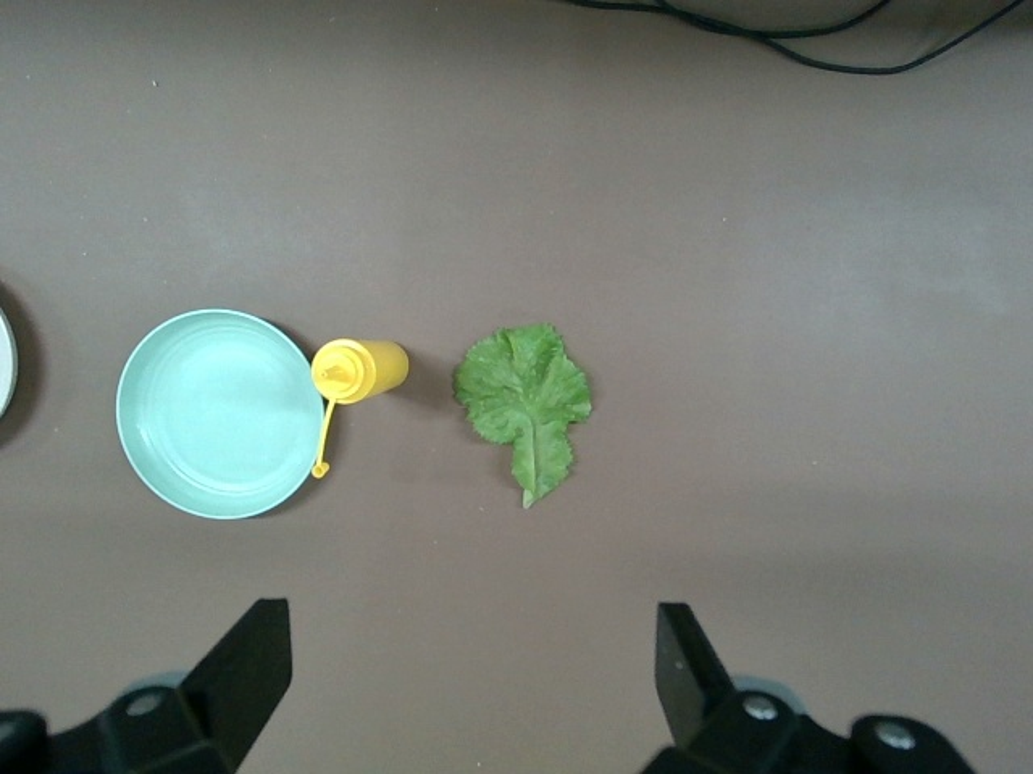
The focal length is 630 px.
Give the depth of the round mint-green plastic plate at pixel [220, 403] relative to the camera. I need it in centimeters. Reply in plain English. The round mint-green plastic plate at pixel [220, 403] sits 59.9 cm from the camera.
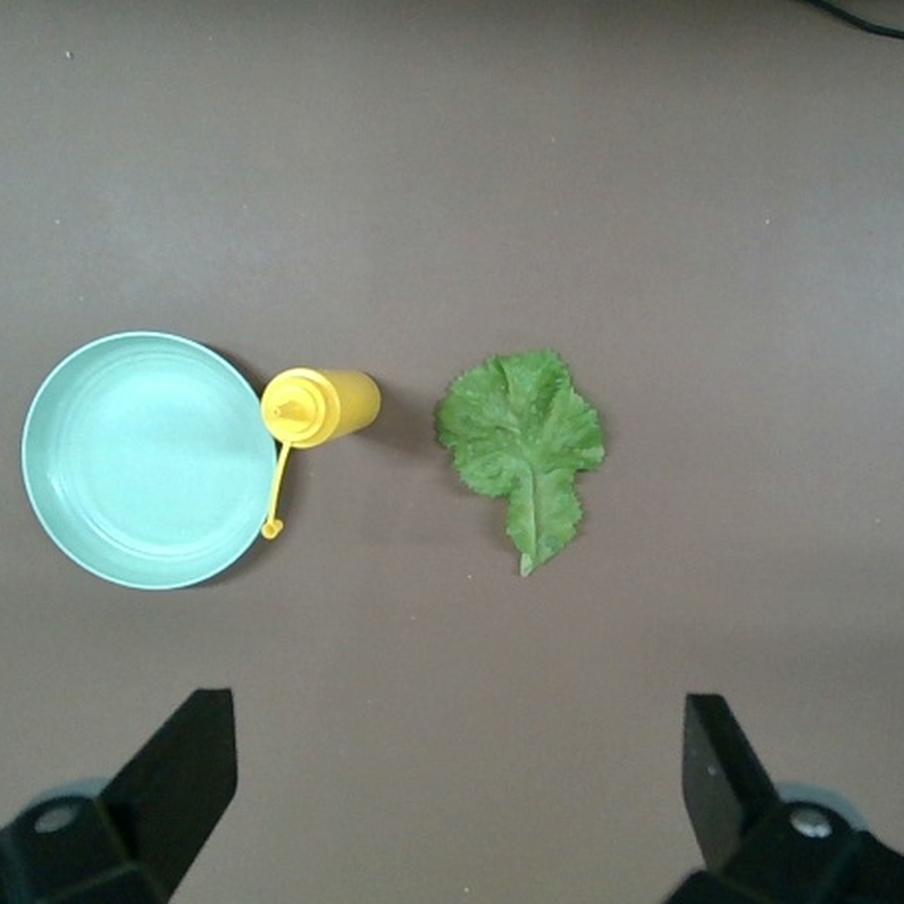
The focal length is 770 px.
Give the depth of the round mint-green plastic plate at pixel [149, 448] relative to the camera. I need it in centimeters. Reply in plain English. The round mint-green plastic plate at pixel [149, 448] sits 59.9 cm from the camera.
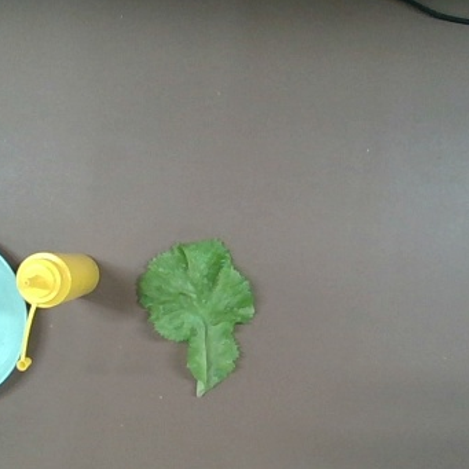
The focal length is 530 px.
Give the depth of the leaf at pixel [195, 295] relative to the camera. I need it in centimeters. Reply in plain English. The leaf at pixel [195, 295] sits 58.2 cm from the camera.
